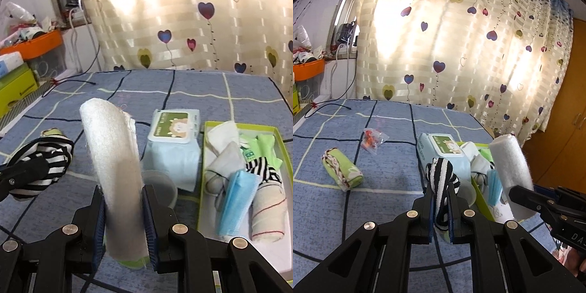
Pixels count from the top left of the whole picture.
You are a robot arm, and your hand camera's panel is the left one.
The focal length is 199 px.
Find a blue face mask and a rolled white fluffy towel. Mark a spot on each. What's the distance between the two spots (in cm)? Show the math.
Blue face mask: pixel (236, 200), depth: about 19.6 cm
Rolled white fluffy towel: pixel (114, 159), depth: about 11.0 cm
Gap in the image plane: about 15.0 cm
Depth gap = 19.6 - 11.0 = 8.6 cm
Distance = sqrt(gap in the image plane^2 + depth gap^2) = sqrt(15.0^2 + 8.6^2) = 17.3 cm
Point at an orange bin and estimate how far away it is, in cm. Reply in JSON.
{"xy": [35, 44], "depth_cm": 67.5}
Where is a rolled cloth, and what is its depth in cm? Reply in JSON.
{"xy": [269, 214], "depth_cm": 17.7}
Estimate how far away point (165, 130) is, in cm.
29.6
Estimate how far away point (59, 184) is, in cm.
34.8
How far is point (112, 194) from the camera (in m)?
0.11
